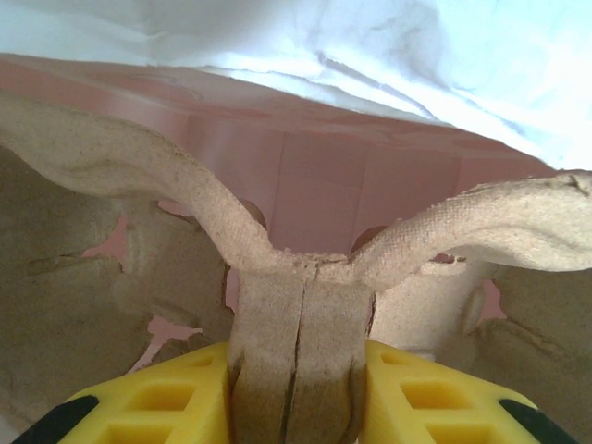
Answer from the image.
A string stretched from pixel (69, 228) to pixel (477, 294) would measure 12.9 cm.
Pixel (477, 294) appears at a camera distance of 11.7 cm.
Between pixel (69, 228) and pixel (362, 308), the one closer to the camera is pixel (362, 308).
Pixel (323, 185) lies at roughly 20.7 cm from the camera.
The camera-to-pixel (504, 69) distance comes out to 5.6 cm.
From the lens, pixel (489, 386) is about 6.7 cm away.
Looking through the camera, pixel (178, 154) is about 6.4 cm away.
